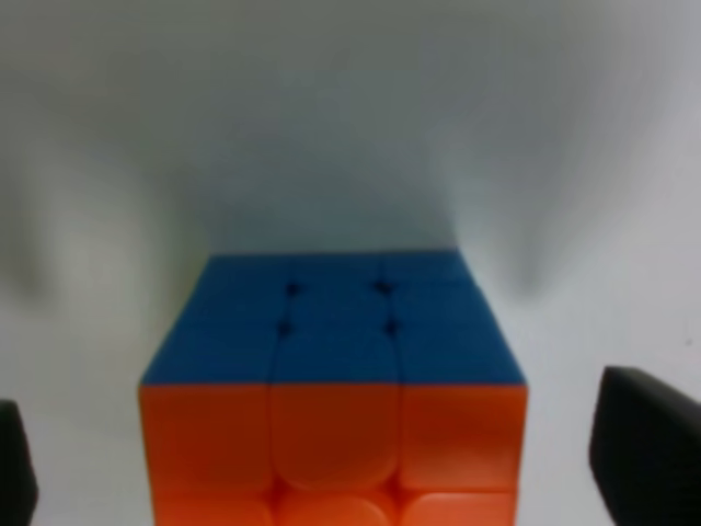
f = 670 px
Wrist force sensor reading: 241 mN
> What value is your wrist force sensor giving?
241 mN
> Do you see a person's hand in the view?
No, there isn't one.
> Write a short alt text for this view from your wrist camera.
A puzzle cube with a blue top and an orange side sits on a pale surface between two dark gripper fingertips.
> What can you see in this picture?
I see a slightly blurry puzzle cube showing a blue face and an orange face on a light surface, with dark gripper tips at the left and right edges.
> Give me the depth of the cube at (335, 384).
Its depth is about 10.2cm.
